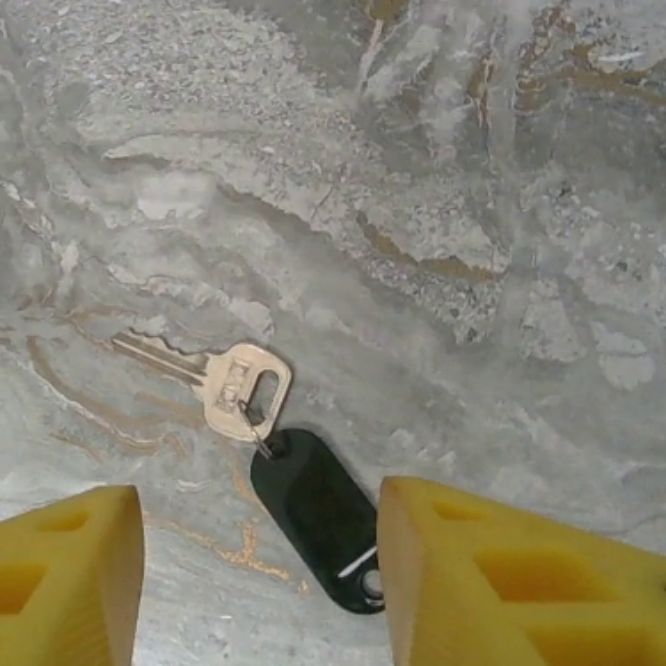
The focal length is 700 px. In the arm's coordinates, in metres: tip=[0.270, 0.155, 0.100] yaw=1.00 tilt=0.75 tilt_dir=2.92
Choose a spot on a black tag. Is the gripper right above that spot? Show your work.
Black tag: pixel (318, 519)
Where the gripper would land: (362, 476)
Error right in the picture ~ -0.012 m
Error up in the picture ~ -0.010 m
Picture right, in the arm's axes = (cos(yaw), sin(yaw)) = (cos(1.00), sin(1.00)) = (0.540, 0.841)
Picture up, in the arm's axes = (-sin(yaw), cos(yaw)) = (-0.841, 0.540)
Move = error right * picture right + error up * picture up = -0.012 * (0.540, 0.841) + (-0.010) * (-0.841, 0.540) = (0.002, -0.015) m
Target = tip + move = (0.270, 0.155) + (0.002, -0.015) = (0.272, 0.140) m
Length of the move = sqrt(0.002**2 + (-0.015)**2) = 0.015 m
Lined up (within 0.02 m)? 0.015 < 0.02, so yes
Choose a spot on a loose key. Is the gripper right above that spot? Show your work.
Loose key: pixel (235, 389)
Where the gripper would land: (362, 476)
Error right in the picture ~ -0.033 m
Error up in the picture ~ 0.022 m
Picture right, in the arm's axes = (cos(yaw), sin(yaw)) = (cos(1.00), sin(1.00)) = (0.540, 0.841)
Picture up, in the arm's axes = (-sin(yaw), cos(yaw)) = (-0.841, 0.540)
Move = error right * picture right + error up * picture up = -0.033 * (0.540, 0.841) + 0.022 * (-0.841, 0.540) = (-0.036, -0.016) m
Target = tip + move = (0.270, 0.155) + (-0.036, -0.016) = (0.234, 0.139) m
Length of the move = sqrt((-0.036)**2 + (-0.016)**2) = 0.039 m
Lined up (within 0.02 m)? 0.039 >= 0.02, so no
